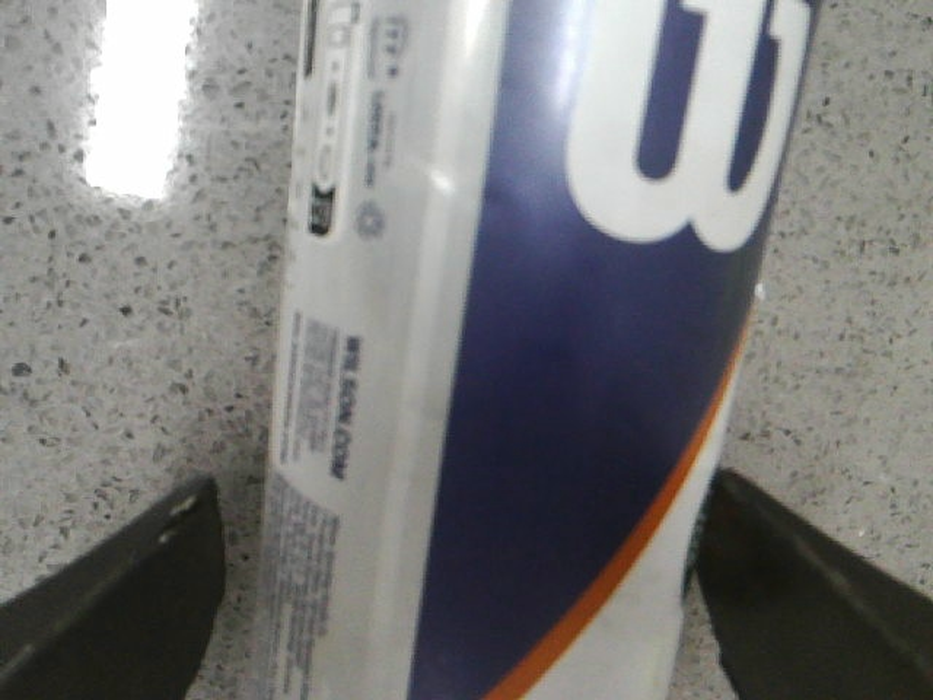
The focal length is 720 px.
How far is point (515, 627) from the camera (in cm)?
8.6
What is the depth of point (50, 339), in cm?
14.1
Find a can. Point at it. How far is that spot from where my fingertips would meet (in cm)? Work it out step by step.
Where the fingertips would meet: pixel (480, 530), depth: about 11.7 cm
Can: pixel (532, 181), depth: about 7.4 cm
Ahead = object depth - fingertip depth = 7.4 - 11.7 = -4.3 cm
Right of the fingertips: about 0.4 cm
Down from the fingertips: about -4.8 cm
Straight-line distance = sqrt(ahead^2 + right^2 + down^2) = sqrt((-4.3)^2 + 0.4^2 + (-4.8)^2) = 6.5 cm
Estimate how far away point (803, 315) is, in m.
0.176
